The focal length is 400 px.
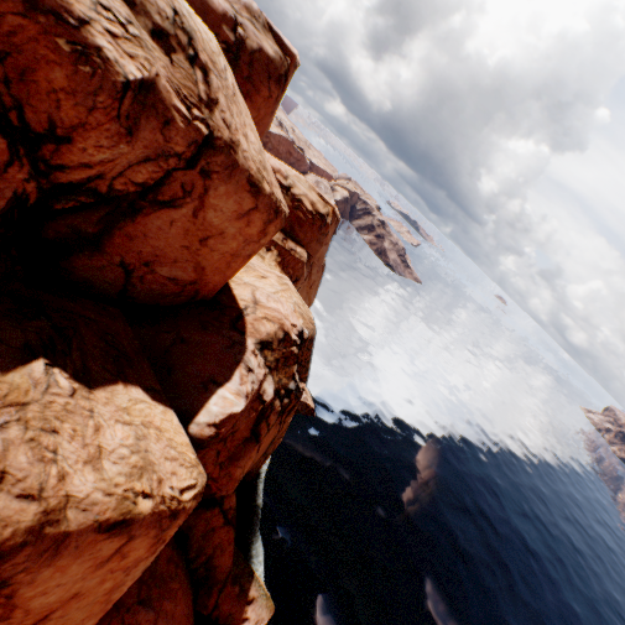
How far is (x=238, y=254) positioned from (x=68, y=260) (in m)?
8.18

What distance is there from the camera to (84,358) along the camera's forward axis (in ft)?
46.2

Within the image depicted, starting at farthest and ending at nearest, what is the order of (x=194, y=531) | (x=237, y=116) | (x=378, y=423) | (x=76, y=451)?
(x=378, y=423), (x=194, y=531), (x=237, y=116), (x=76, y=451)

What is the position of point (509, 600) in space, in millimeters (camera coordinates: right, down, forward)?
(24144, 35360, 45229)

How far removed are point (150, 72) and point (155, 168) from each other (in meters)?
3.23

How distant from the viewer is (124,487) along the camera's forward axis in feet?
43.6

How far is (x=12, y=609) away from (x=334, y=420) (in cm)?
4103

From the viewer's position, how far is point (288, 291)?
1171 inches

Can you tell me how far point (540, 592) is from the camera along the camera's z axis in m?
50.7

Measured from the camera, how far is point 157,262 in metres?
20.4

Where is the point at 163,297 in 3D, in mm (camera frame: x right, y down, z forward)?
(-8077, -736, 22330)

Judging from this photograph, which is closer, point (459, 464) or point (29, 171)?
point (29, 171)

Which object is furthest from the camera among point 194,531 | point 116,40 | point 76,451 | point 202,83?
point 194,531

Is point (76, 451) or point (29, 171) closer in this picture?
point (76, 451)

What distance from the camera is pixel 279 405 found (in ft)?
81.3

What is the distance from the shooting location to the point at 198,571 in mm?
23306

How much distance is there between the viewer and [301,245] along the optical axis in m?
42.3

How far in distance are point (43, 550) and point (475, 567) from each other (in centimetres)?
5097

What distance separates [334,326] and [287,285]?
4294cm

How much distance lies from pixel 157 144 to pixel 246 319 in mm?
12013

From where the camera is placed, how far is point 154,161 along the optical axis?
15972 millimetres

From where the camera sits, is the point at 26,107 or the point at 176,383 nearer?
the point at 26,107

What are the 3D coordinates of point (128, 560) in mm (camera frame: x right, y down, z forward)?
(-6687, 9068, 14356)
